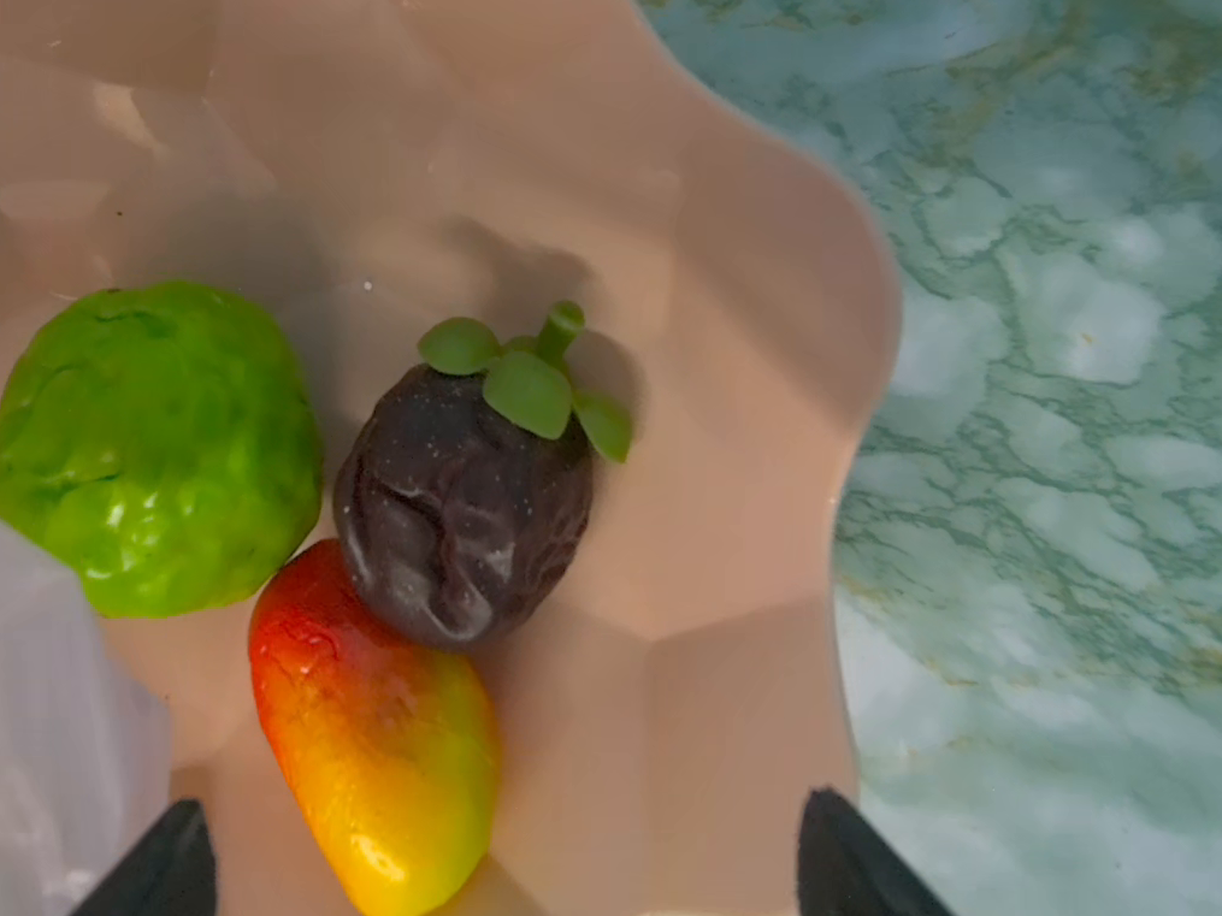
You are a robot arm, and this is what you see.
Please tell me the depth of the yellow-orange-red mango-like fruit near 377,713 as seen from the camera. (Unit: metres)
about 0.171 metres
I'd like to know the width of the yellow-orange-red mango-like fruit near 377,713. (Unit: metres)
about 0.046 metres
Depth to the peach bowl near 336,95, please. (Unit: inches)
about 7.3 inches
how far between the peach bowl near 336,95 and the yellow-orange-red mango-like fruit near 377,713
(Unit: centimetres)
about 12.9 centimetres
